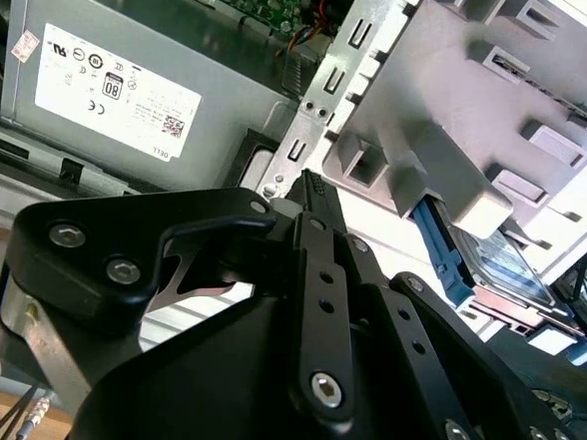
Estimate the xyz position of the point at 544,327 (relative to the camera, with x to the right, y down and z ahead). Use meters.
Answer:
(0.174, 0.075, 0.275)

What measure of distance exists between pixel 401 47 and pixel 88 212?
30.6 cm

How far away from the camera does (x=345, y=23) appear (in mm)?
166

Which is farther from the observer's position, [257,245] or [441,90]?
[441,90]

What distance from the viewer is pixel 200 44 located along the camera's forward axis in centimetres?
20.2

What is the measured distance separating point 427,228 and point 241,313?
27.2 cm

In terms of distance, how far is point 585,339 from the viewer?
28.4 centimetres

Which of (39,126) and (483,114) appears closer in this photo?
(39,126)

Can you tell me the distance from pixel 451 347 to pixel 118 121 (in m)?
0.187

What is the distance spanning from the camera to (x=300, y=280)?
0.303 feet

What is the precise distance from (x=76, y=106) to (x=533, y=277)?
34.1 cm

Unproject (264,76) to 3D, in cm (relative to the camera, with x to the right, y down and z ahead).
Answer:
(-1.6, -7.6, 20.9)

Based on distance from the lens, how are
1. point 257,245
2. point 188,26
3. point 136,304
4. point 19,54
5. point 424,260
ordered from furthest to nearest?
point 424,260, point 188,26, point 19,54, point 257,245, point 136,304

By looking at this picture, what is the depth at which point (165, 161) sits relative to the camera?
0.704 feet

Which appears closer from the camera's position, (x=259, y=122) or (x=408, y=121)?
(x=259, y=122)

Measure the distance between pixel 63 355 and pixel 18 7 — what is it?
18.2 centimetres

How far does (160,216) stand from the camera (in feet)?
0.313

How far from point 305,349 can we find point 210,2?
30.7 cm

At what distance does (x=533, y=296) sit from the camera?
0.937 ft

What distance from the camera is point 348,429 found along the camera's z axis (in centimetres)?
6.8

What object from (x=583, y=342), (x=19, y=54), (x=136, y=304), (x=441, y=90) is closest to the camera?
(x=136, y=304)

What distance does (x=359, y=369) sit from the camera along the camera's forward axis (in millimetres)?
84

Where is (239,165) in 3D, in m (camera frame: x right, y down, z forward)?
(-0.028, -0.028, 0.204)
